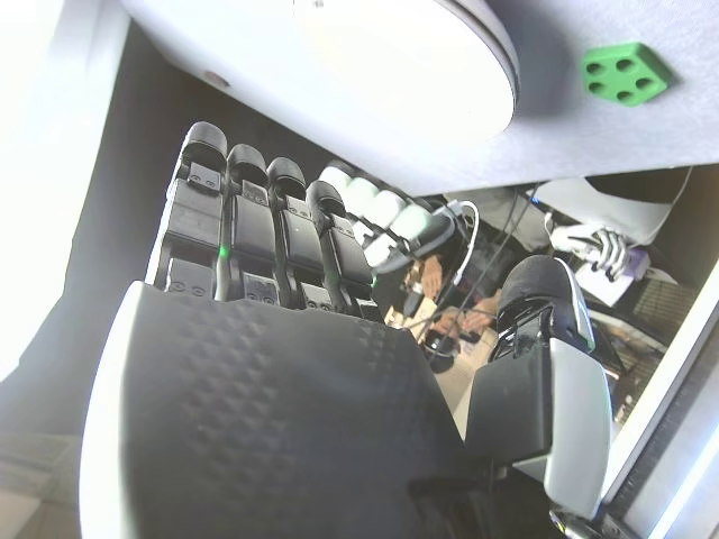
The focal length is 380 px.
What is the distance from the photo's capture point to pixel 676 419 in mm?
401

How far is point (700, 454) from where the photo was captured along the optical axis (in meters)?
0.368

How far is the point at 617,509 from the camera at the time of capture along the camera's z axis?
0.426 meters

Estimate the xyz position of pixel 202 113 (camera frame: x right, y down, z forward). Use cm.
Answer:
(-38.5, -42.0, 84.1)

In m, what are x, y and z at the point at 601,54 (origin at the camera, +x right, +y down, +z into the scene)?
(0.143, -0.150, 0.222)

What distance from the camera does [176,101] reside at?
0.795 metres

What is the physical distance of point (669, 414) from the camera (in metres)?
0.411

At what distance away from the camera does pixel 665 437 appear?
40.5 cm

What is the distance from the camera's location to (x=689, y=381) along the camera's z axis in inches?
16.05

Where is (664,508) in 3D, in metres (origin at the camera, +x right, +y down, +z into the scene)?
(0.313, 0.225, 0.380)

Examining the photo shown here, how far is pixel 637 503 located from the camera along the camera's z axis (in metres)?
0.408

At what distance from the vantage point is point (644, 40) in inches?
8.05
